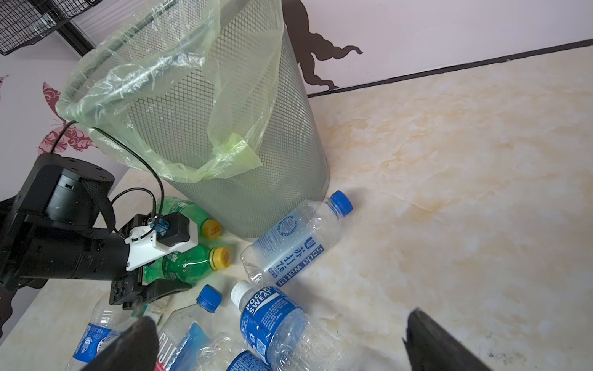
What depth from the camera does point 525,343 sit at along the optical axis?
0.797 ft

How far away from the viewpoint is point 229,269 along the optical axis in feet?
1.335

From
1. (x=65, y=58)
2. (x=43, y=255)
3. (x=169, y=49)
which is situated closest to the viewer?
(x=169, y=49)

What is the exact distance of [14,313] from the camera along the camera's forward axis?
0.569 m

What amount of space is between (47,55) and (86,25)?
0.124 metres

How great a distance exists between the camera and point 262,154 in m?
0.292

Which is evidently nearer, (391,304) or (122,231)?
(391,304)

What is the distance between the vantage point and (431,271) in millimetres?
301

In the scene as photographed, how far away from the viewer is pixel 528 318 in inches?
9.89

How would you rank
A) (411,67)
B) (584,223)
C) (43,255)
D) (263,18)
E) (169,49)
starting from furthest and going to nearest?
(411,67), (584,223), (43,255), (263,18), (169,49)

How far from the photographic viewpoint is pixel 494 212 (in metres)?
0.311

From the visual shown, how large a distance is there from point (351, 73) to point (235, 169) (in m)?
0.405

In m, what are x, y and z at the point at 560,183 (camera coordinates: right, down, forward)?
(0.292, -0.002, 0.305)

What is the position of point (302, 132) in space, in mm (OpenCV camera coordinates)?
(6, -64, 334)

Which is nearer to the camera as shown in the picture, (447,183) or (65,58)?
(447,183)

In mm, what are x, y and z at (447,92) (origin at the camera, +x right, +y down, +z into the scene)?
(249, -145, 442)

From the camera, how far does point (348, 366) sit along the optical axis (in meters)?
0.270

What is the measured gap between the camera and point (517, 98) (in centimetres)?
38.6

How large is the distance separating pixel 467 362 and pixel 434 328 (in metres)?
0.013

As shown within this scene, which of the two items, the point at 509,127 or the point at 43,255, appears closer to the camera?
the point at 43,255

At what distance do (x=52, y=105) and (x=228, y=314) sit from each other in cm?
70.5

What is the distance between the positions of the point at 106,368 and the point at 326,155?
1.376 ft

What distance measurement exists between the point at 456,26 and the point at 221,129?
464 mm
